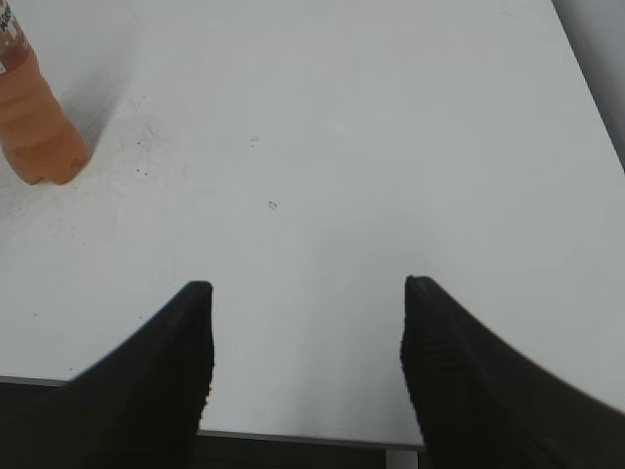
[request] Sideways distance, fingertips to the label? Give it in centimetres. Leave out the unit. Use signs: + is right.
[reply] -20.3
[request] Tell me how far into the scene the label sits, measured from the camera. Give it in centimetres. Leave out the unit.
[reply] 34.0
